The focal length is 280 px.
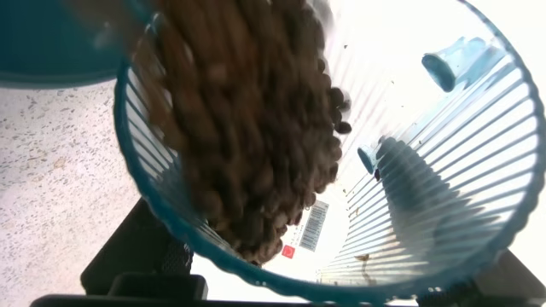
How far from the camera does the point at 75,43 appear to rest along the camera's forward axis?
9.8cm

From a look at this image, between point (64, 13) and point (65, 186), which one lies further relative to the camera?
point (65, 186)

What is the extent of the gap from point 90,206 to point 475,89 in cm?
39.8

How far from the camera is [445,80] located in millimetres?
113

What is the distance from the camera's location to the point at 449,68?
11.1cm

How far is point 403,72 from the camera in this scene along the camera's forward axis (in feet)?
0.41

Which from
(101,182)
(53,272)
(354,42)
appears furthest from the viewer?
(53,272)

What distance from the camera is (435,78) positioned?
116 millimetres

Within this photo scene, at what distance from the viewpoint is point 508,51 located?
0.314 ft

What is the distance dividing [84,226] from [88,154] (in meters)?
0.16

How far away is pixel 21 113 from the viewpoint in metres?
0.18

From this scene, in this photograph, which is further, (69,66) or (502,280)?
(69,66)

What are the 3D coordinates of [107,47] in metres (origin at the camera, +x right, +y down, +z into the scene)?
(-0.063, -0.042, 0.105)

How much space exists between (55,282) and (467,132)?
0.56 m

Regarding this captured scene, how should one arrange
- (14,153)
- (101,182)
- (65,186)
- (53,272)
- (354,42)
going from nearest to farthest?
1. (354,42)
2. (14,153)
3. (65,186)
4. (101,182)
5. (53,272)

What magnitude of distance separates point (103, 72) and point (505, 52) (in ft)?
0.48

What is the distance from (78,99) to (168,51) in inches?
6.49

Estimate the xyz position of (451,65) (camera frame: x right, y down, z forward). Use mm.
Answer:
(72, -37, 110)

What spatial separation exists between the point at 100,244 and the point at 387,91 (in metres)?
0.52

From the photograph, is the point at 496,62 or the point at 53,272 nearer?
the point at 496,62

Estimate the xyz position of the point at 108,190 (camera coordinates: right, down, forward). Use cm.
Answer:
(-20.9, 4.4, 35.4)

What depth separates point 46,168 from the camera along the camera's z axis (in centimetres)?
23.3

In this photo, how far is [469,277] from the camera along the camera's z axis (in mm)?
71
